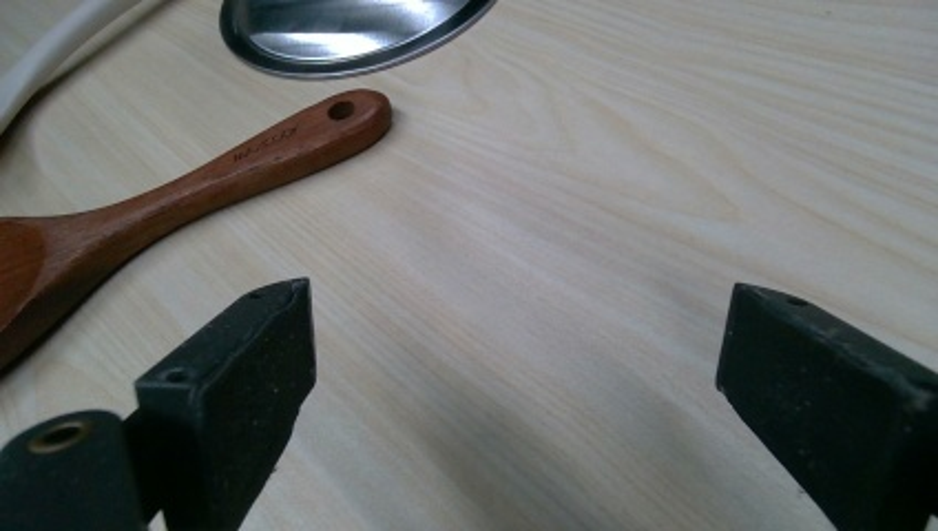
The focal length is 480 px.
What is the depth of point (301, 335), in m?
0.083
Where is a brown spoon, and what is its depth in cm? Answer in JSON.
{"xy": [63, 251], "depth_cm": 15.7}
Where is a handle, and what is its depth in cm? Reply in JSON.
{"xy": [330, 131], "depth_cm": 17.0}
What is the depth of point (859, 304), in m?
0.126
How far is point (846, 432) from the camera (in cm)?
6.5
